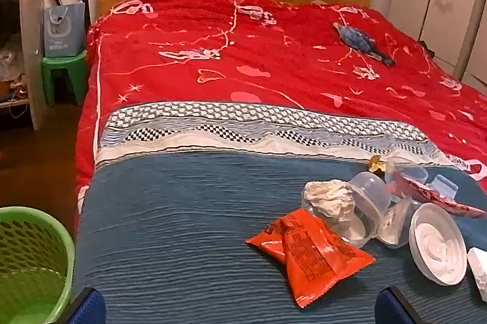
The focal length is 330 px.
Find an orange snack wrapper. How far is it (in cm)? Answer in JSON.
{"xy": [311, 254], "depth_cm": 29.3}
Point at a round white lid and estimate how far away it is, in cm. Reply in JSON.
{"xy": [438, 243], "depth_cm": 32.2}
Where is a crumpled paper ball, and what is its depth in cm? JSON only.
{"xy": [327, 197], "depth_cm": 34.2}
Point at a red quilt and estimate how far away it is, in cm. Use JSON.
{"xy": [292, 73], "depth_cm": 81.8}
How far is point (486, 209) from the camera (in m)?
0.452
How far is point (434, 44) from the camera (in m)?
1.802
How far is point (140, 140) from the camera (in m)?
0.500
